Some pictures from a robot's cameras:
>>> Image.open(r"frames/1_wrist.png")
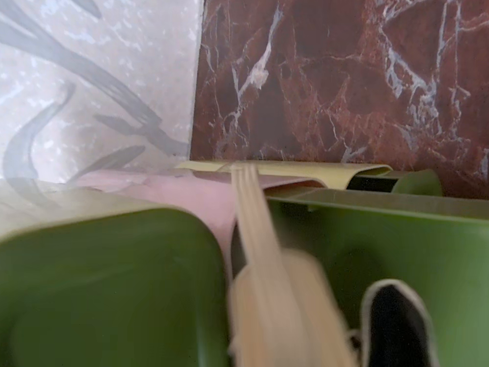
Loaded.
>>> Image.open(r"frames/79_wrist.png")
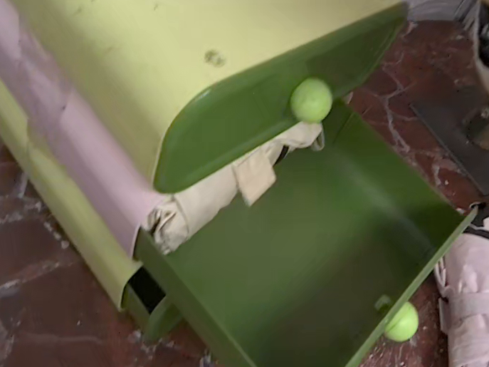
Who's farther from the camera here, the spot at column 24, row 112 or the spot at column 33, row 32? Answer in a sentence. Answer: Seen from the camera, of the spot at column 24, row 112 and the spot at column 33, row 32 the further one is the spot at column 24, row 112.
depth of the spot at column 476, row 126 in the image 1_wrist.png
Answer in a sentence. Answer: The z-distance from the camera to the spot at column 476, row 126 in the image 1_wrist.png is 0.18 m.
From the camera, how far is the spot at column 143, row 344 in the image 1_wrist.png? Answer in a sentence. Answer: The spot at column 143, row 344 in the image 1_wrist.png is at a depth of 0.10 m.
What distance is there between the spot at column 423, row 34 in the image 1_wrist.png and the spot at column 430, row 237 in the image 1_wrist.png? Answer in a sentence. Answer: Measured in 3D, the distance from the spot at column 423, row 34 in the image 1_wrist.png to the spot at column 430, row 237 in the image 1_wrist.png is 0.16 m.
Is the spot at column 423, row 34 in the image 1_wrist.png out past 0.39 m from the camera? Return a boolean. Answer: False
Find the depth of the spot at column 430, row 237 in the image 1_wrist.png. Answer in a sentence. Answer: The depth of the spot at column 430, row 237 in the image 1_wrist.png is 0.09 m.
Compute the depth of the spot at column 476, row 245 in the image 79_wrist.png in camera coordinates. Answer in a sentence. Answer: In camera coordinates, the spot at column 476, row 245 in the image 79_wrist.png has a depth of 0.43 m.
